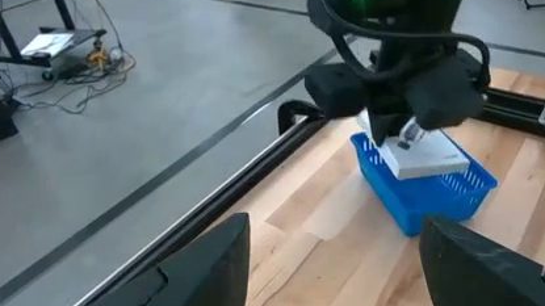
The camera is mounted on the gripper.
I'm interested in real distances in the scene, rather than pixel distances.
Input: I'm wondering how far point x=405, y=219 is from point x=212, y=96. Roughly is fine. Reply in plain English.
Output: Straight line: 7 ft.
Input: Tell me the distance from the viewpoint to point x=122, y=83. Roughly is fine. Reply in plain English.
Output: 9 ft, roughly.
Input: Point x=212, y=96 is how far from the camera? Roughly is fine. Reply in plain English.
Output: Around 9 ft.
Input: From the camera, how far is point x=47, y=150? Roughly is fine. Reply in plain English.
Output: It's about 8 ft away.
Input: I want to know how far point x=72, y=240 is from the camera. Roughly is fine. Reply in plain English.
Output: Estimated at 6 ft.
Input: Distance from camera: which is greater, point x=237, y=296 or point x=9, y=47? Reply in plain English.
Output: Point x=9, y=47 is more distant.
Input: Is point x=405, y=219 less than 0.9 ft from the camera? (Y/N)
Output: N
